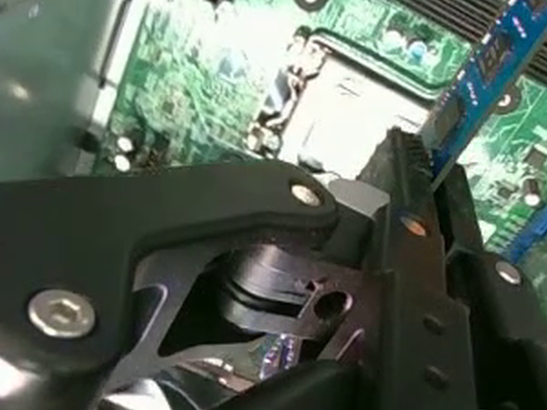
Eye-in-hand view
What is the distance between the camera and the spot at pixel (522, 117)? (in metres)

0.248

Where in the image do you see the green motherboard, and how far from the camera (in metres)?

(349, 24), 0.247m

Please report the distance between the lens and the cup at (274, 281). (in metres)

not in this picture

